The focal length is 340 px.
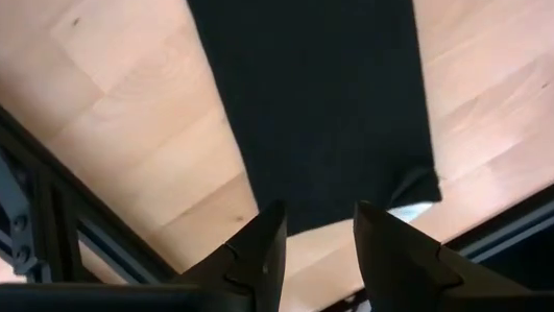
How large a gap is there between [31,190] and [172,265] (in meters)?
0.108

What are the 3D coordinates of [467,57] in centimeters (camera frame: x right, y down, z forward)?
(12.4, -6.4, 21.8)

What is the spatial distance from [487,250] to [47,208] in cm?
31.6

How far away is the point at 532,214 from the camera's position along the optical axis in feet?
0.848

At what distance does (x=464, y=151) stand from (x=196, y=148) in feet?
0.621

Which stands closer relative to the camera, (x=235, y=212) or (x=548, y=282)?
(x=235, y=212)

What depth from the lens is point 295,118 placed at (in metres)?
0.221

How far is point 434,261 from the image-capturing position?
0.065 metres

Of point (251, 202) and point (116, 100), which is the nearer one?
point (116, 100)

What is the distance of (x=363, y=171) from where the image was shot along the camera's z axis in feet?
0.766

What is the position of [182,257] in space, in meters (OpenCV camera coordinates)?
(-0.072, 0.076, 0.255)

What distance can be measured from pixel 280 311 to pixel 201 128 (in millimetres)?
167

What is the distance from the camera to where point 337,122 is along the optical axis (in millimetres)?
223

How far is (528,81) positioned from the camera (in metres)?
0.226

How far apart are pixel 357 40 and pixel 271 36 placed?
53 mm

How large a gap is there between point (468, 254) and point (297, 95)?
0.190m

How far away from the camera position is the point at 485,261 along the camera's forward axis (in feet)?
0.891

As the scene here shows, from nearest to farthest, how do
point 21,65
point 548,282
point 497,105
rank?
point 21,65
point 497,105
point 548,282

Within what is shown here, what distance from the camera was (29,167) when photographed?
0.203 metres

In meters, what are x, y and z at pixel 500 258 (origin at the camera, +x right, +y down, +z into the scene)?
(0.181, 0.083, 0.272)

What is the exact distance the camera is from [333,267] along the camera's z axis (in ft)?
0.883

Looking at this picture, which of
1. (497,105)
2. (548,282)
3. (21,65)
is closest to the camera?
(21,65)

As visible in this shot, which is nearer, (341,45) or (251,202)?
(341,45)
